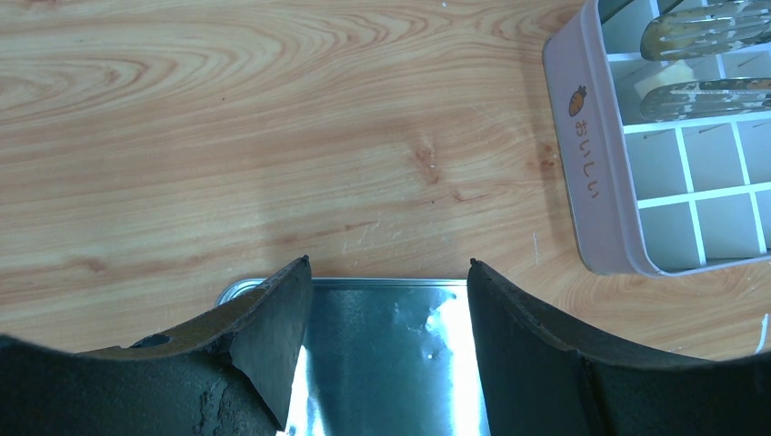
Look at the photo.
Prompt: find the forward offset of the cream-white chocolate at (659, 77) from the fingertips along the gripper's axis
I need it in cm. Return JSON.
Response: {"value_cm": 14.6}

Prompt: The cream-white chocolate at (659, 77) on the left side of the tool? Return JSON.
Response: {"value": false}

